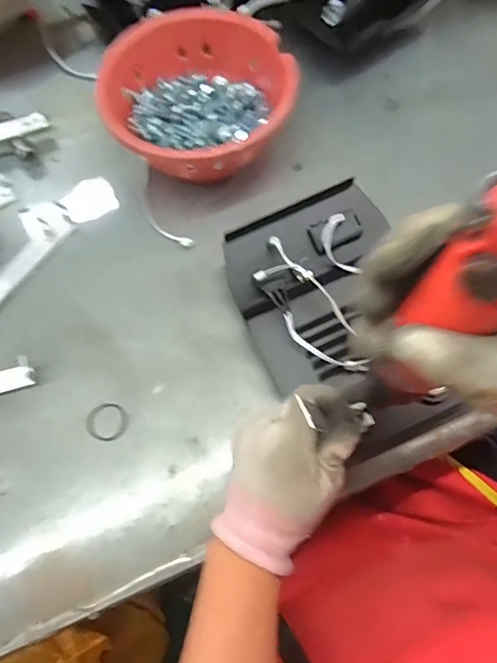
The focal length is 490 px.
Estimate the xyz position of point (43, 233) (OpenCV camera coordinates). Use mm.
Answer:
(-198, -93, 469)

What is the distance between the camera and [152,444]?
1.281ft

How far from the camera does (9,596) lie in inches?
13.32

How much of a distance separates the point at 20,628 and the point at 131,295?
0.270 m

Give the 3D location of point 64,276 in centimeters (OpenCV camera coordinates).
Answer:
(-16.8, -5.0, 44.5)

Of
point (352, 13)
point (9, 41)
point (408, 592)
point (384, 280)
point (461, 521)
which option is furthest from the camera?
point (9, 41)

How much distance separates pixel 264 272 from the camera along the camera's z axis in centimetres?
39.6

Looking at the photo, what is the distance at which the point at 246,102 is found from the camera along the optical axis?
1.631 ft

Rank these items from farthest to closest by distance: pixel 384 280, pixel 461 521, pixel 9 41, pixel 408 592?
pixel 9 41 > pixel 461 521 > pixel 408 592 > pixel 384 280

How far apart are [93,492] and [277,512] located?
0.152 m

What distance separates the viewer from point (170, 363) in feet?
1.358

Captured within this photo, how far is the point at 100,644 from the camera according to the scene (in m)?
0.817

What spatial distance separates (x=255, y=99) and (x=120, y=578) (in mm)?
447

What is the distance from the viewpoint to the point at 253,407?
39.8 cm

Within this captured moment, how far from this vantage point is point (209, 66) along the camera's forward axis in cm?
51.9

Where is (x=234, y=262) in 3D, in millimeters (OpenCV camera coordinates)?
(-12, -59, 420)

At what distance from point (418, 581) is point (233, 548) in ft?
0.626

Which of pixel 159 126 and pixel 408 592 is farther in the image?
pixel 159 126

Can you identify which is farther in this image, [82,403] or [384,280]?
[82,403]

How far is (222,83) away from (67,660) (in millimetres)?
855

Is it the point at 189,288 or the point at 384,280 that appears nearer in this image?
the point at 384,280

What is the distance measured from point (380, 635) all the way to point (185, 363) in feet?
0.880

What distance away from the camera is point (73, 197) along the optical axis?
0.487m
